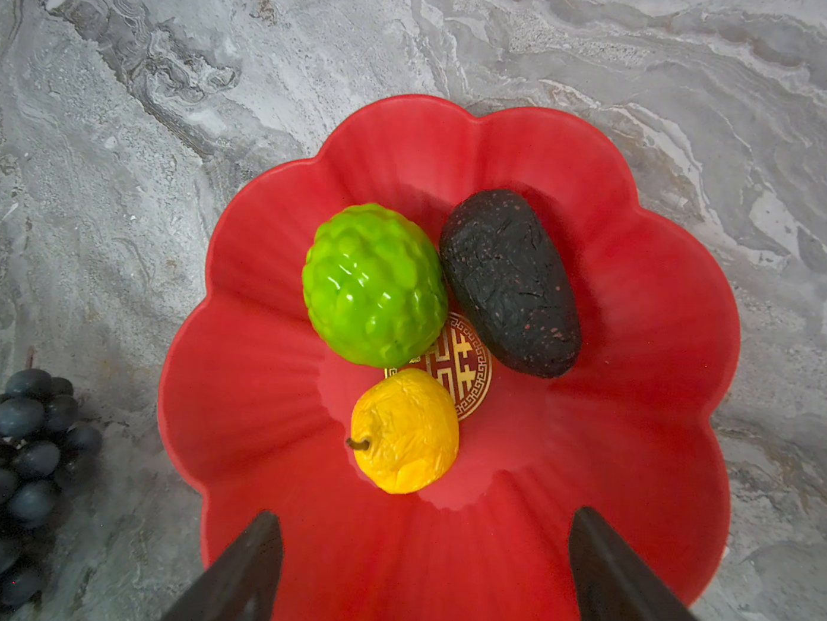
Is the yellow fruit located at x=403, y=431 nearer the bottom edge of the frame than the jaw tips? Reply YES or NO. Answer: NO.
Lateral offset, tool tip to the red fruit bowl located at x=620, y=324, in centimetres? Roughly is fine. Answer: I'd say 10 centimetres to the right.
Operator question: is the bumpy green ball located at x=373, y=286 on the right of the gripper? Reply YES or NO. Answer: NO
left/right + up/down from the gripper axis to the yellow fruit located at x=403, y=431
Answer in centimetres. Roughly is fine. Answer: The gripper should go 1 centimetre to the left and 3 centimetres down.
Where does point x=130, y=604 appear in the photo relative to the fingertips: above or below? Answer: Point x=130, y=604 appears below the fingertips in the photo.
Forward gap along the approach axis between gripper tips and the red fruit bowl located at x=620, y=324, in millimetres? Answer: 108 millimetres or so.
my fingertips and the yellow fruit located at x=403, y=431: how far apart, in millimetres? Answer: The yellow fruit located at x=403, y=431 is 71 millimetres away.
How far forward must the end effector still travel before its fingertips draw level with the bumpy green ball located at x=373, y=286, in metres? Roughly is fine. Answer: 0.09 metres more.
